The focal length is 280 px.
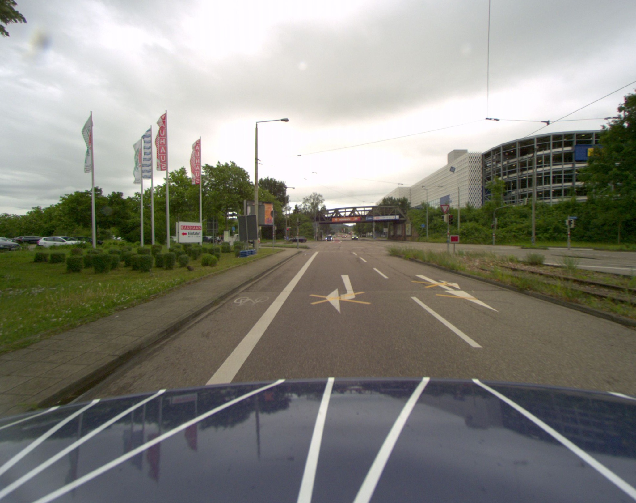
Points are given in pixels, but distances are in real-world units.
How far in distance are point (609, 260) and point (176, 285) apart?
25.5m

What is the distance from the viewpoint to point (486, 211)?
2021 inches

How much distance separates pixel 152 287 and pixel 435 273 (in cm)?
1019

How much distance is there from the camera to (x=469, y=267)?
42.1ft

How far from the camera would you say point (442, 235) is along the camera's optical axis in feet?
164

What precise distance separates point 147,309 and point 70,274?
742 cm

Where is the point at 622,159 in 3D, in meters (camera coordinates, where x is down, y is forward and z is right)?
(-14.01, 40.07, 46.72)

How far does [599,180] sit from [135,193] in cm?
8296

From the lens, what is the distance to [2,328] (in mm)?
4964

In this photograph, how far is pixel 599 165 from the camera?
37.7 meters

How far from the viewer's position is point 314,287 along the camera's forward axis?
892 cm

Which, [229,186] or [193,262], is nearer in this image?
[193,262]

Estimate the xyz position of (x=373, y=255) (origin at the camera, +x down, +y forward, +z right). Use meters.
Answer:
(0.28, 21.54, 4.33)

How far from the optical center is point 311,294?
788 cm

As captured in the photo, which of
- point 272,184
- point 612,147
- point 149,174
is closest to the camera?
point 149,174

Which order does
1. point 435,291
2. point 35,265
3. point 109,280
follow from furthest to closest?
point 35,265 > point 109,280 > point 435,291

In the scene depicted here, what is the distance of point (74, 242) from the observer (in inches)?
1157

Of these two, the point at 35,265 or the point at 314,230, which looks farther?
the point at 314,230

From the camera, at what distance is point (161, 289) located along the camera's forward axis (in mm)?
7739

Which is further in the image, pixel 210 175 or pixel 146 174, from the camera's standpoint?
pixel 210 175

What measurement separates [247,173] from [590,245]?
50371 mm

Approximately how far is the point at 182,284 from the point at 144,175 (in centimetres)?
2463

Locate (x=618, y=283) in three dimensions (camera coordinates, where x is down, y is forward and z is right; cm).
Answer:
(110, 922, 1036)
